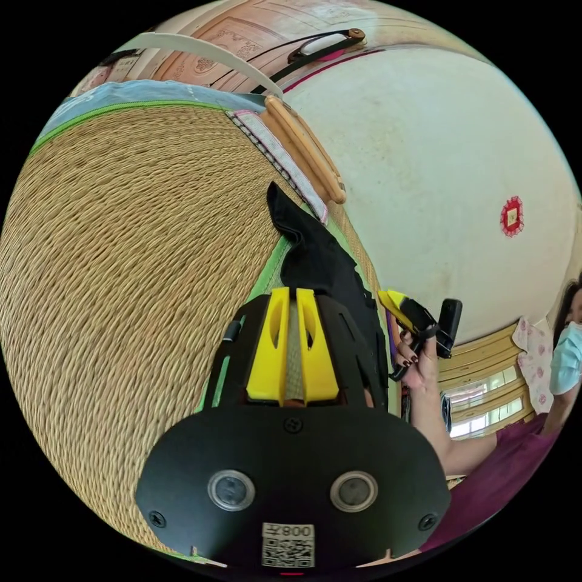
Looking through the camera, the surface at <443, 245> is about 38 inches away.
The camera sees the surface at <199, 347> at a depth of 6 inches.
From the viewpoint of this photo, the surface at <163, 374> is 4 inches away.
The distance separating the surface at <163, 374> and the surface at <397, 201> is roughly 50 inches.
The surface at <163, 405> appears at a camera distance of 4 inches.
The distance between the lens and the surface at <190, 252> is 6 inches.
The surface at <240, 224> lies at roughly 10 inches from the camera.
